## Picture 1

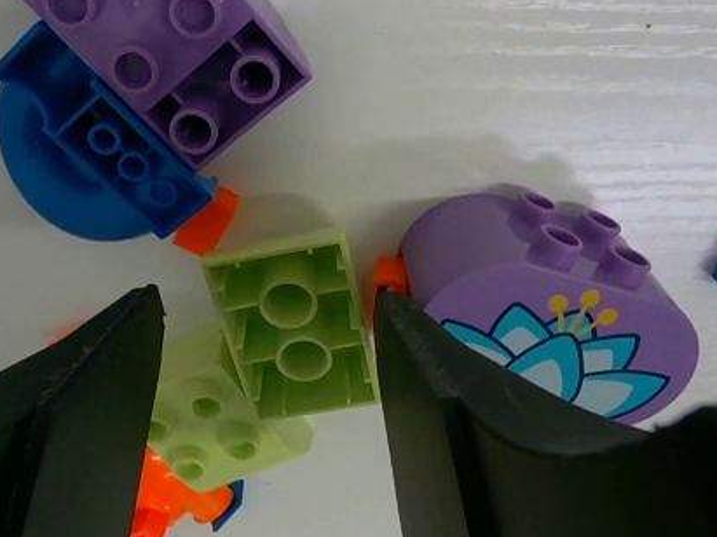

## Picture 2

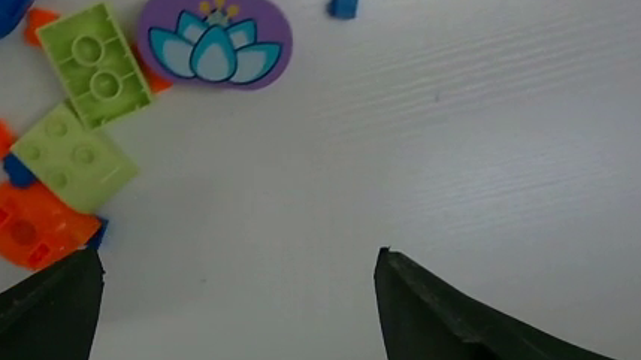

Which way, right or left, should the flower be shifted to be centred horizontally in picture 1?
Left.

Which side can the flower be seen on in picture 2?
Left.

